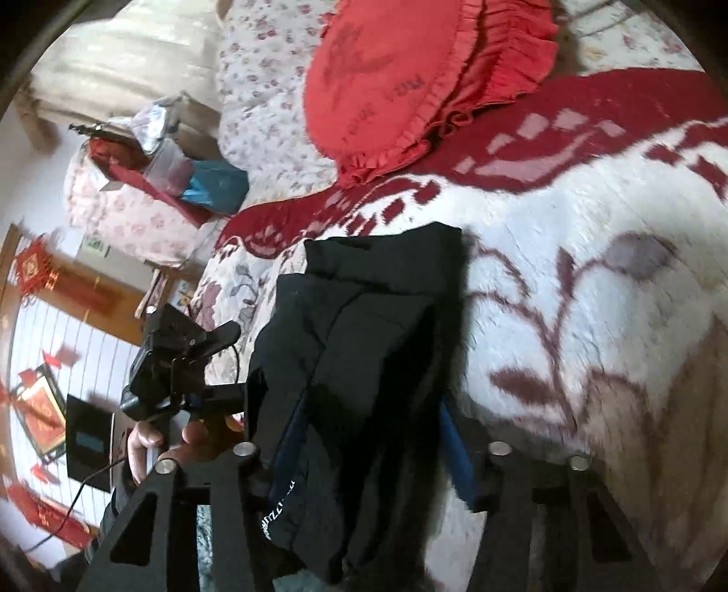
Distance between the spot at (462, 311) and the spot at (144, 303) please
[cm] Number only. 178.7
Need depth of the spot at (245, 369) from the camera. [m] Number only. 0.420
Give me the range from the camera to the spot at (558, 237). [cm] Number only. 9.2
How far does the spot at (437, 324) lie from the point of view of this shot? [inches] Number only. 4.6
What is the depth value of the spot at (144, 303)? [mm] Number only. 1278
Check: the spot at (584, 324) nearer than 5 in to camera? Yes
